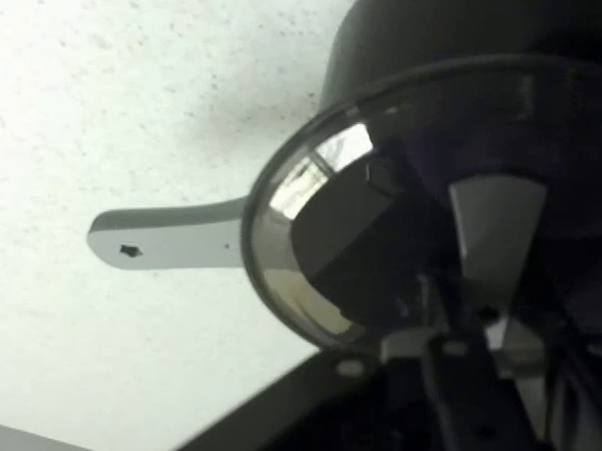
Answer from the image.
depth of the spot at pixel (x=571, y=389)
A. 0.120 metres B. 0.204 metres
A
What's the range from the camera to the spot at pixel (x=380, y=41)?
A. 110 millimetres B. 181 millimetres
B
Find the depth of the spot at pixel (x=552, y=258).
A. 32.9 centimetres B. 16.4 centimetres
B
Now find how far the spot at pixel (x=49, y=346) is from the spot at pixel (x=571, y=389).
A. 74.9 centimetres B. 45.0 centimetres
B
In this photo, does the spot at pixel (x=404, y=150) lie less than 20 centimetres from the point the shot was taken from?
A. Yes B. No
A
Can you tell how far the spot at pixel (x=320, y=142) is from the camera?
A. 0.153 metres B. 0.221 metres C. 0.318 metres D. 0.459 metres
A
